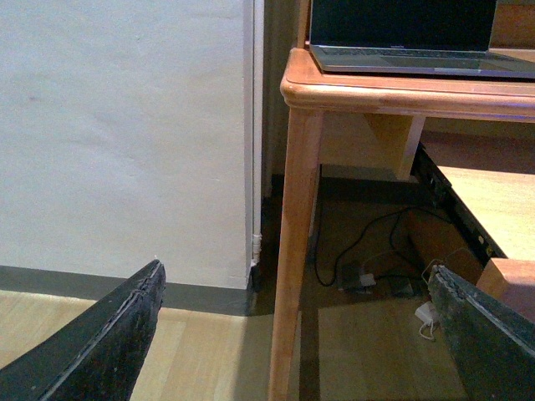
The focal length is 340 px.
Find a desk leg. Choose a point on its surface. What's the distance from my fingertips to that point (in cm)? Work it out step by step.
Where the fingertips would meet: at (296, 275), depth ≈ 10.2 cm
Desk leg: at (305, 121), depth ≈ 36.7 cm
Ahead = object depth − fingertip depth = 36.7 − 10.2 = 26.5 cm
Right of the fingertips ≈ 3.3 cm
Down from the fingertips ≈ -11.3 cm
Straight-line distance = √(ahead² + right² + down²) = √(26.5² + 3.3² + (-11.3)²) = 29.0 cm
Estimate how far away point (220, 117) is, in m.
0.688
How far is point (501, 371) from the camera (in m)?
0.074
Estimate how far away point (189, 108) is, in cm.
68.1
